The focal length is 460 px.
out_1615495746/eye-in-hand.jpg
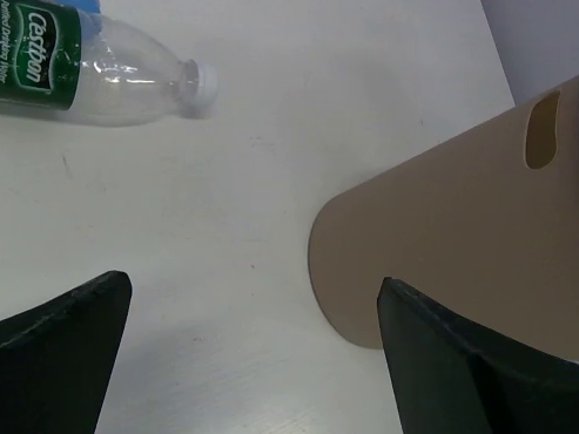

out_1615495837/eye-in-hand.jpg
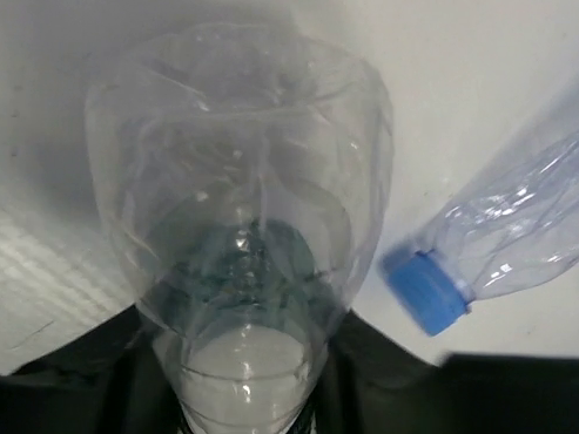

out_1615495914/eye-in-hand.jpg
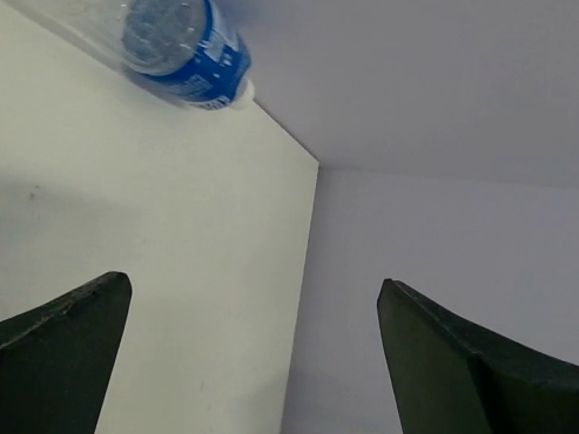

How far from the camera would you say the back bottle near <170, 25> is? 0.278 m from the camera.
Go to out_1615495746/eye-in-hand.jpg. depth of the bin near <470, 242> About 0.288 m.
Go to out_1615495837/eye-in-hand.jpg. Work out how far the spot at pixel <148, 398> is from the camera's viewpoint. Somewhere near 0.088 m.
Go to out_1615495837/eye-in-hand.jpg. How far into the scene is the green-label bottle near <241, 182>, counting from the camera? Maybe 0.146 m.
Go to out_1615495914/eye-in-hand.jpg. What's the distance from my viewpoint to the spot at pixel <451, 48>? It's 0.340 m away.
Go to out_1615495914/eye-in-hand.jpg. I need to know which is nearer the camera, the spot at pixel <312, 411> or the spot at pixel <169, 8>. The spot at pixel <169, 8> is closest.
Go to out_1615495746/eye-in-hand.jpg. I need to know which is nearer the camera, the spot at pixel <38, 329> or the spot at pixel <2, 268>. The spot at pixel <38, 329> is closer.
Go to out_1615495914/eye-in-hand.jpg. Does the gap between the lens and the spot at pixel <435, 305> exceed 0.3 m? No.
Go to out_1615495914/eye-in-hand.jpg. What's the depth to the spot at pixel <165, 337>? Roughly 0.374 m from the viewpoint.
